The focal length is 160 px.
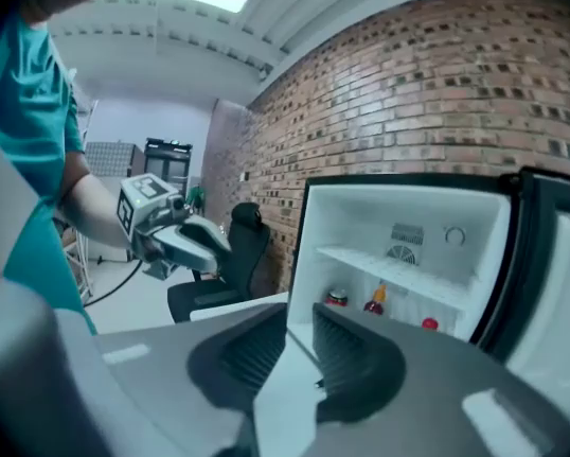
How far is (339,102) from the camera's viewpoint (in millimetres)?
691

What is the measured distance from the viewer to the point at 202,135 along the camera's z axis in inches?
140.00

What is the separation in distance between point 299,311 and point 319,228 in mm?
250

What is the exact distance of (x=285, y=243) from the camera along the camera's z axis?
3.521 feet

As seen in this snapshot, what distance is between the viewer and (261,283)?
1335 mm

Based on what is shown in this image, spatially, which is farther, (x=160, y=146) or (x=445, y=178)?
(x=160, y=146)

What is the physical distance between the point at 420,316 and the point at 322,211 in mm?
383

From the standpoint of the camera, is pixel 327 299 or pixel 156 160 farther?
pixel 156 160

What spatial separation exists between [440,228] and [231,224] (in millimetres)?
1313

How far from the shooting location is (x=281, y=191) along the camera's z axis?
3.705ft

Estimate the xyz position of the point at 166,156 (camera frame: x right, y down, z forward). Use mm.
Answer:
(-3058, -1824, 3448)

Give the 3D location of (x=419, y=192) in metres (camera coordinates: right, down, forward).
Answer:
(0.200, -0.055, 0.190)

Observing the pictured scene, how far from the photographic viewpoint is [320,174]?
2.678ft

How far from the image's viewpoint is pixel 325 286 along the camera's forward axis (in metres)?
0.472

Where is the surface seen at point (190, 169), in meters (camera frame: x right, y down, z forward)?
(-2.454, -1.509, 3.707)

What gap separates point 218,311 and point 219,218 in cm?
207.0

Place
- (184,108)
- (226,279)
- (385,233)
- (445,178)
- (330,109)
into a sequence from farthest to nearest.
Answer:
(184,108), (226,279), (330,109), (385,233), (445,178)

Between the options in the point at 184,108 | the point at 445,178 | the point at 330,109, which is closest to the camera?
the point at 445,178

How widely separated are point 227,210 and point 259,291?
4.104 feet

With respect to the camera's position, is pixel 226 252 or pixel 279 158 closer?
pixel 226 252

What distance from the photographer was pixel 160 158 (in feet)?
11.111

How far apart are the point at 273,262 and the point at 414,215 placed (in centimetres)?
98.8

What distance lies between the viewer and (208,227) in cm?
24.9
